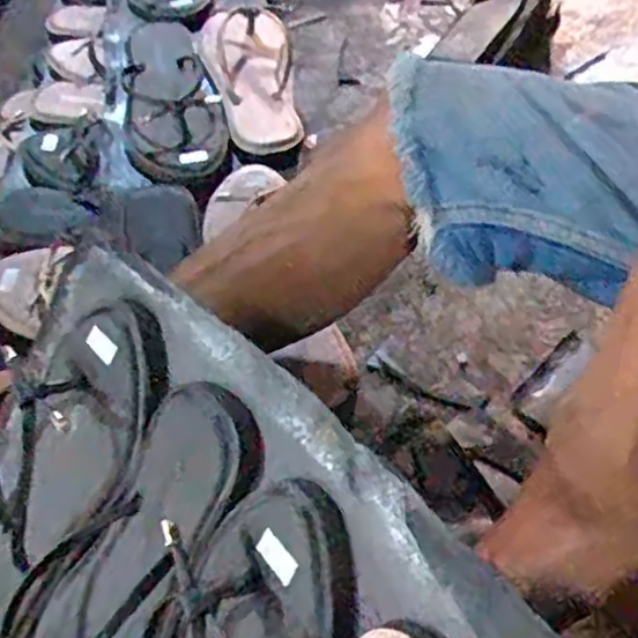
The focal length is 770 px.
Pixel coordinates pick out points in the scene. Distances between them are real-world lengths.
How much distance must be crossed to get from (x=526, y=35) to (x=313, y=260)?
0.462 meters

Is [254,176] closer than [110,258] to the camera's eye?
No

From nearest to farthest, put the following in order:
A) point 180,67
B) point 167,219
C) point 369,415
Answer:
point 369,415, point 167,219, point 180,67

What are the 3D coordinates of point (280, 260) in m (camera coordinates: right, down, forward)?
(-0.026, -0.040, 0.523)

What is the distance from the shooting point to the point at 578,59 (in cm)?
83.5

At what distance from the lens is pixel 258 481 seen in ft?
1.225

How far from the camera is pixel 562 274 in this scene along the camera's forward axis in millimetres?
459

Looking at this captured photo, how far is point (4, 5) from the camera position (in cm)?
105.4

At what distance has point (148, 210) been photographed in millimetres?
680

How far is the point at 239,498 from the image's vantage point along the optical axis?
376 millimetres

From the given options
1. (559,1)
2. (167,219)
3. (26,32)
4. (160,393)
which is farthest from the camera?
(26,32)

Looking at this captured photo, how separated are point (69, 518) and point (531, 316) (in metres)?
0.397

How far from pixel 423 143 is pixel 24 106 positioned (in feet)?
1.734

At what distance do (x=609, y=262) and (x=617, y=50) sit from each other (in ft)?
1.648

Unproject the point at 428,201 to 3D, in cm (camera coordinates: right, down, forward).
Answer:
(6.8, -7.3, 47.6)

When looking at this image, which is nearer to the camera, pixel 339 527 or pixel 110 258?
pixel 339 527

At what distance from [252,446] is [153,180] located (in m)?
0.384

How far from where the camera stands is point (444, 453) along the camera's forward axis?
1.883 feet

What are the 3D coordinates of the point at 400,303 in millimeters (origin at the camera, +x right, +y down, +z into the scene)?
(71, -14, 676)

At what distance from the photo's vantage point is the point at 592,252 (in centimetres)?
44.1

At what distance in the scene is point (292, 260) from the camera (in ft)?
1.716

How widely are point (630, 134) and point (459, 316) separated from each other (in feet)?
0.820

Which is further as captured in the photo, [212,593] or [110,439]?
[110,439]
